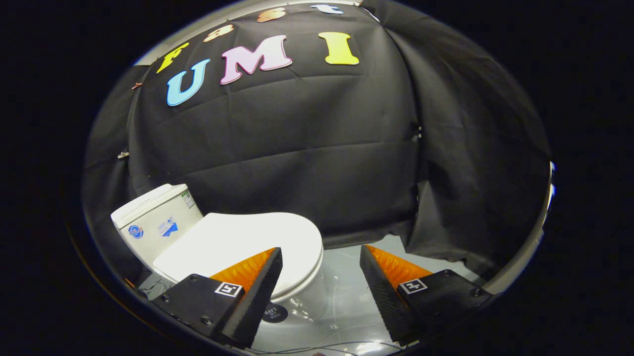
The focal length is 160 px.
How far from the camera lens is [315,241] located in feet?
1.14

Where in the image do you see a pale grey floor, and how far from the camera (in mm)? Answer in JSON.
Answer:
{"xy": [346, 291], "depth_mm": 453}

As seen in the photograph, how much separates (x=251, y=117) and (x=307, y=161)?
1.135 ft

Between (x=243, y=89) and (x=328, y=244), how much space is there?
96.4 cm

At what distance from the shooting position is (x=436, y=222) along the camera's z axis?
2.267 feet

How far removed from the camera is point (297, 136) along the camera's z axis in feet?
2.17

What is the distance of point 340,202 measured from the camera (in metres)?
0.79

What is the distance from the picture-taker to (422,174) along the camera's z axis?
2.502 feet

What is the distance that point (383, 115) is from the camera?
2.160 feet

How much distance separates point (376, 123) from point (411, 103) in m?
0.26

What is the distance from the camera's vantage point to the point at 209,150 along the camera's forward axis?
62.6 cm

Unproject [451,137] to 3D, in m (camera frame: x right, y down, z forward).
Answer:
(0.558, -0.233, 0.498)

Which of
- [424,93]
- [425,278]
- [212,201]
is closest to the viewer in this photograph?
[425,278]

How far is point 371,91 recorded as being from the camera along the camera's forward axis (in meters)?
0.61

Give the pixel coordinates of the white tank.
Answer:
[156,220]

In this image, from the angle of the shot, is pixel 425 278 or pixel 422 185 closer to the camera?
pixel 425 278

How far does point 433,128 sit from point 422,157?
196 millimetres

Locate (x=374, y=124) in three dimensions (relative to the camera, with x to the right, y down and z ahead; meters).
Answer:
(0.244, -0.315, 0.671)

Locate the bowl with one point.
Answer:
(302, 301)
